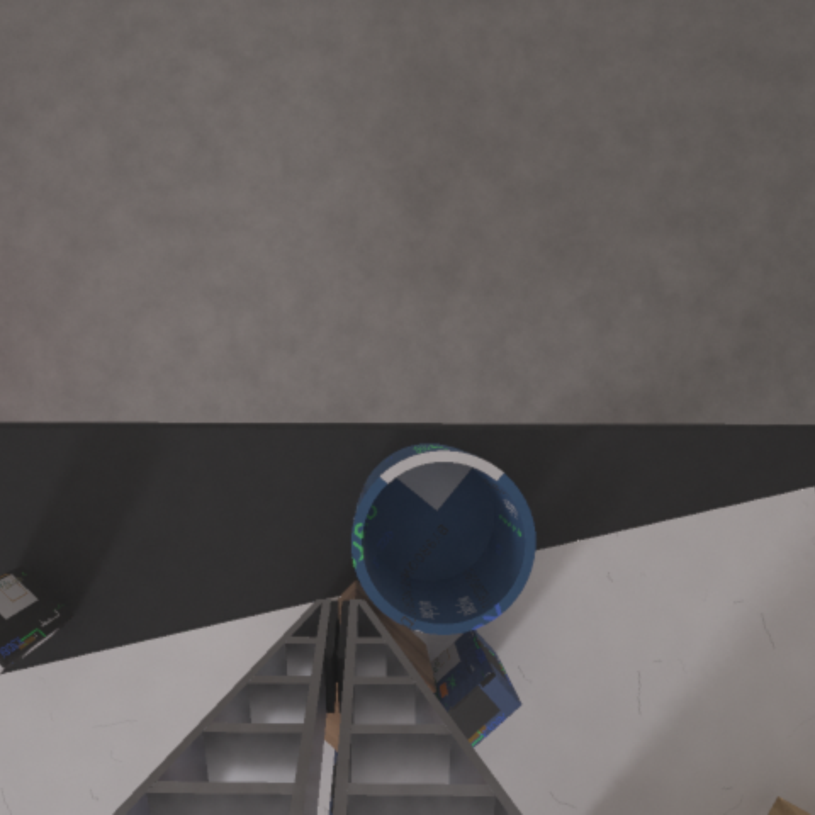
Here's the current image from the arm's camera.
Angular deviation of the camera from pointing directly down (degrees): 4
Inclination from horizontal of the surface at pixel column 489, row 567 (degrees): 88
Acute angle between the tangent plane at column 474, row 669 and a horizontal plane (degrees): 90
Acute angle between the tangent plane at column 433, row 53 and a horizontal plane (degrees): 0
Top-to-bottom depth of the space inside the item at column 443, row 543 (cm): 5.1
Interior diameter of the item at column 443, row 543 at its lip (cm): 6.4
